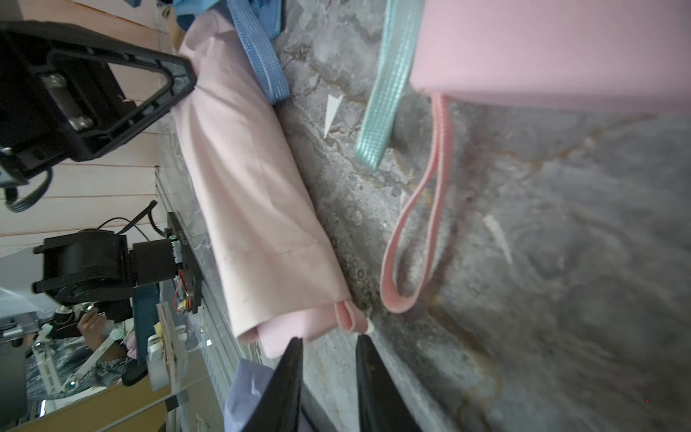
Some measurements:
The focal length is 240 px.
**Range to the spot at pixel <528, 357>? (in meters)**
0.07 meters

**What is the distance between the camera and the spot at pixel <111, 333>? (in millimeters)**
956 millimeters

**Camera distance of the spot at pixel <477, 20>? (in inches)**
2 inches

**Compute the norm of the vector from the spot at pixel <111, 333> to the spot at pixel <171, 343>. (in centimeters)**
63 centimeters

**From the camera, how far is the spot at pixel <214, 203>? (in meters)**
0.11 meters

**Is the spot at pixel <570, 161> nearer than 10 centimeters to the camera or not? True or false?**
True

